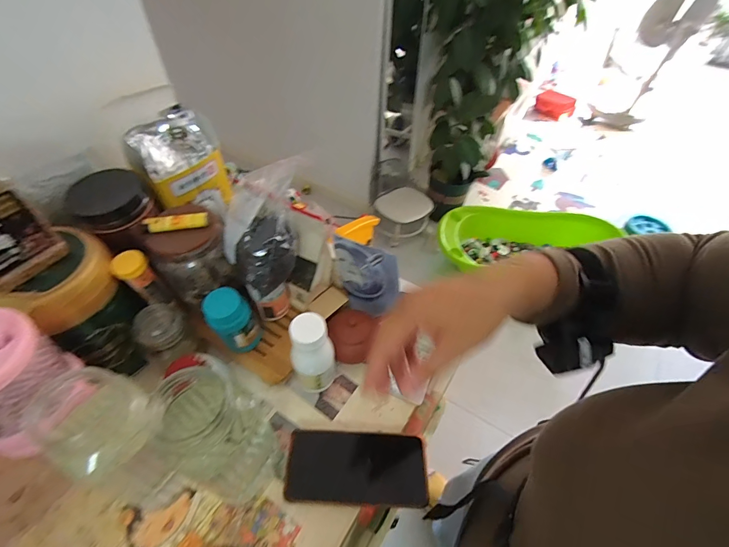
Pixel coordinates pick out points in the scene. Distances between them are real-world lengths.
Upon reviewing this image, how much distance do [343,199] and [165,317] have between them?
5.678ft

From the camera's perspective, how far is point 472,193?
217.4cm

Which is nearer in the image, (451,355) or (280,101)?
(451,355)

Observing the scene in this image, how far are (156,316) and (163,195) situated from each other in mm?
155

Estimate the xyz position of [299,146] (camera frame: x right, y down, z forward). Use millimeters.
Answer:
(-375, -737, 2057)

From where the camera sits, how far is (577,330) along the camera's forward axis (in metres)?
0.312

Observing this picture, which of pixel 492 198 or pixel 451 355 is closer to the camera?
pixel 451 355

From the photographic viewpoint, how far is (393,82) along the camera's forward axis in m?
2.040

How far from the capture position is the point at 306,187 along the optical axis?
2.088m

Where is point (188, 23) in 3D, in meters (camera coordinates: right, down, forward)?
(-0.759, -1.082, 1.536)

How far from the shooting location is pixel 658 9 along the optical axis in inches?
78.75

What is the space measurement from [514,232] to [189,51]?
70.27 inches

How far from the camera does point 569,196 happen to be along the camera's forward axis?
7.488 feet

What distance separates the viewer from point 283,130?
6.543 ft

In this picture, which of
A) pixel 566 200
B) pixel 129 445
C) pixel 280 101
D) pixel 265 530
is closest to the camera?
pixel 129 445

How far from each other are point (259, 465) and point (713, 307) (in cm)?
45.0

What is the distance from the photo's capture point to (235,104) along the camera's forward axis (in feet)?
6.150

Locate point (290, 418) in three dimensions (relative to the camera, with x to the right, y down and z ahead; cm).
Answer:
(-9.7, 19.0, 46.5)

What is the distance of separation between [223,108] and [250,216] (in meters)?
1.795

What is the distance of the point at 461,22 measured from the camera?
5.241 feet

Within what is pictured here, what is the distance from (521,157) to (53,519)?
2787 mm

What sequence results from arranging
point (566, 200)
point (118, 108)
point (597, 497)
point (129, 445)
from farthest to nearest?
1. point (566, 200)
2. point (118, 108)
3. point (129, 445)
4. point (597, 497)

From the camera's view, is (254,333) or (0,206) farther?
(254,333)
